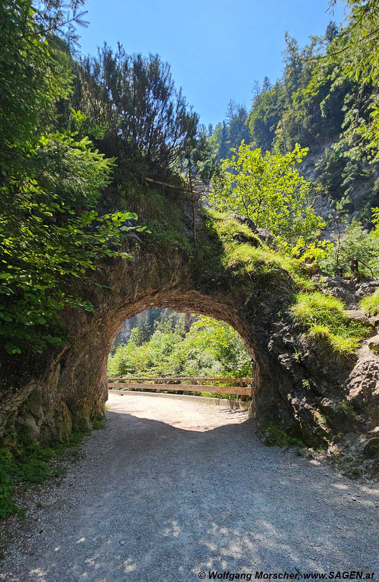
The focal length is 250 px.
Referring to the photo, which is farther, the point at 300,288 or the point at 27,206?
the point at 300,288

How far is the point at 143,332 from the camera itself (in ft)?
134

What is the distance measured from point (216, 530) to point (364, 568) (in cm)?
166

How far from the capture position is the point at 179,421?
8.77 meters

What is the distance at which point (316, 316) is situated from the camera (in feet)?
20.0

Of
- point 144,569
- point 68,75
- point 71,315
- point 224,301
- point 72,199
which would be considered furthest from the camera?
point 224,301

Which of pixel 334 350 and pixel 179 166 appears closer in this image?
pixel 334 350

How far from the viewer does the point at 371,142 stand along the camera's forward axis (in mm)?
5664

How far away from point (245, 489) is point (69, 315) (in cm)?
516

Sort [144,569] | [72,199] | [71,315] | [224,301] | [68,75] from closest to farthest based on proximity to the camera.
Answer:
[144,569], [68,75], [72,199], [71,315], [224,301]

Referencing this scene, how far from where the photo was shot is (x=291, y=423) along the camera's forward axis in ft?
19.2

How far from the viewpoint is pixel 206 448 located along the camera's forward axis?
613 cm

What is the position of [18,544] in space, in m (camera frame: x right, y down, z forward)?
(-2.07, 3.08, 3.05)

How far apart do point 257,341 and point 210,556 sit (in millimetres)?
4675

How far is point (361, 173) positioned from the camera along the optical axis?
2658 cm

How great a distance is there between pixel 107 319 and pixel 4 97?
5609 mm

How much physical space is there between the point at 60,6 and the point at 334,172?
34.7 m

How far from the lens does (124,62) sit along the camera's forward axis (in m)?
7.56

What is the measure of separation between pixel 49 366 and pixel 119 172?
5697 millimetres

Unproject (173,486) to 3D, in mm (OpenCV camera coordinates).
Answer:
(-278, 3469, 4453)

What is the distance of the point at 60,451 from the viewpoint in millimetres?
5348

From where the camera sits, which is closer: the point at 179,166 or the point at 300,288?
the point at 300,288

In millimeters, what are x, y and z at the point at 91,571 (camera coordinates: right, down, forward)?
(-1061, 3047, 2727)
